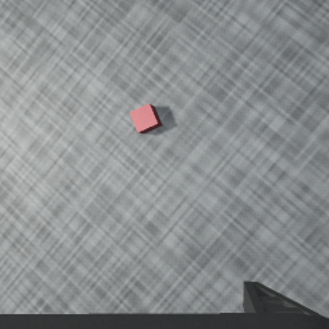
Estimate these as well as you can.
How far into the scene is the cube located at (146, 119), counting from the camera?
about 415mm
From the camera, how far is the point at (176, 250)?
about 426mm
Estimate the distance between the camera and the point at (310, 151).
about 404mm
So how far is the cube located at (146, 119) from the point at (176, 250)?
about 114mm
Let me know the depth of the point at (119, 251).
about 437mm
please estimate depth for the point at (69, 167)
about 449mm
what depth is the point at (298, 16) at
about 408mm
